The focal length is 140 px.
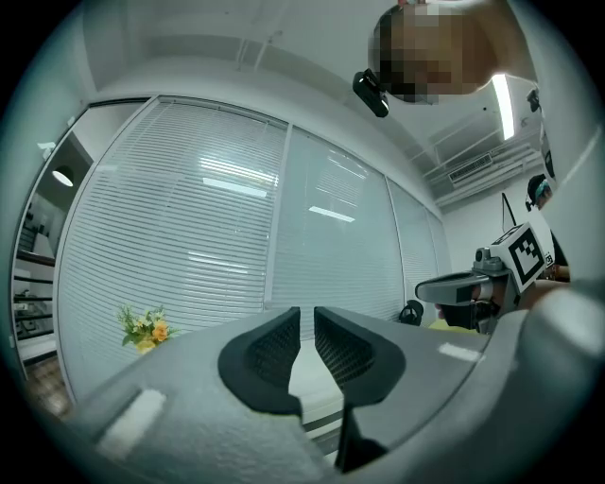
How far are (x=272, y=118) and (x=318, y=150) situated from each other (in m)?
0.428

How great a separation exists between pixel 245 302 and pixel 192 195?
52.6 centimetres

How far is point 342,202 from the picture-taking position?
3.026 feet

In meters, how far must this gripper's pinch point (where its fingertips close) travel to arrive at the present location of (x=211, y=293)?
0.545

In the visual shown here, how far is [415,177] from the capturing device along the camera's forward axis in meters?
2.012

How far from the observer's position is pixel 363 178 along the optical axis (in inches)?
44.98

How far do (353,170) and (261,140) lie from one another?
75.6 centimetres

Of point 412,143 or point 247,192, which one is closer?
point 247,192

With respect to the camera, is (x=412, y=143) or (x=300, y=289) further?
(x=412, y=143)

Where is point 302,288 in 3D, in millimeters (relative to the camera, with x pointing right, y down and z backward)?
(-10, 227, -644)

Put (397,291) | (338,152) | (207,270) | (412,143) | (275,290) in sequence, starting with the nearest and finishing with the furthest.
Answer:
1. (207,270)
2. (275,290)
3. (397,291)
4. (338,152)
5. (412,143)

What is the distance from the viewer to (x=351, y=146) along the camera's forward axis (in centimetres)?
122.4

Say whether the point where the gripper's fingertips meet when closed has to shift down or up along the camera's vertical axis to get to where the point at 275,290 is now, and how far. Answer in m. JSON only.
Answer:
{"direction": "down", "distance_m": 0.164}

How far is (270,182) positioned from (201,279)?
56.7 cm

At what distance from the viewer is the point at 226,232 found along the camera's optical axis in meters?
0.566

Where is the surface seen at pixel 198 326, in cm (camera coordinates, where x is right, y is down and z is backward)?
(-40.5, 33.1, -42.1)

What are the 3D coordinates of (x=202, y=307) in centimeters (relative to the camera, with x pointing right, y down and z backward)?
(-38.9, 25.9, -45.0)

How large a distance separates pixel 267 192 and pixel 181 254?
491 millimetres

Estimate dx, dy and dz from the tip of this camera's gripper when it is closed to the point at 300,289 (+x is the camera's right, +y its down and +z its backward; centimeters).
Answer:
(-2.7, 17.6, -52.8)

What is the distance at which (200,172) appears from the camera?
0.569 m

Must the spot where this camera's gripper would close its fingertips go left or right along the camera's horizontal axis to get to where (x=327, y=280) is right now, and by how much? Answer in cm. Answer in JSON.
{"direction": "right", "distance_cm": 11.2}

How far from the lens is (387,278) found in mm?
943

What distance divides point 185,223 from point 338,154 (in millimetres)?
1178

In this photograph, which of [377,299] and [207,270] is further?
[377,299]

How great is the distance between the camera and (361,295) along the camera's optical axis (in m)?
0.795

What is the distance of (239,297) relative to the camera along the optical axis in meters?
0.523

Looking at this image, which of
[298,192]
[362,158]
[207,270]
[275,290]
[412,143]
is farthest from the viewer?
[412,143]
